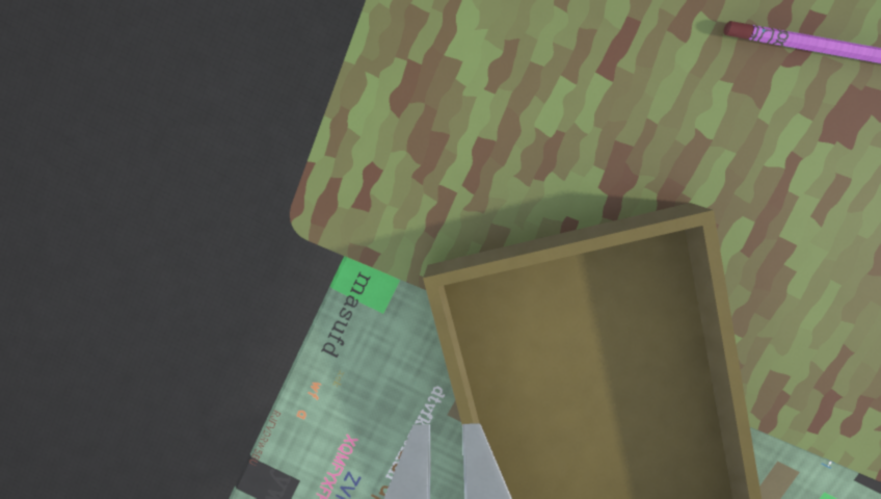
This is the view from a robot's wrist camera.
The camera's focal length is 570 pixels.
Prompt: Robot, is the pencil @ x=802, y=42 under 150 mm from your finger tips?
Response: no

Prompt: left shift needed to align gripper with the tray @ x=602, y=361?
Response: no

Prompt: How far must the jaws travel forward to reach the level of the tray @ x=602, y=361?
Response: 193 mm

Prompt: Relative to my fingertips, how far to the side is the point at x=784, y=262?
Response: right: 192 mm

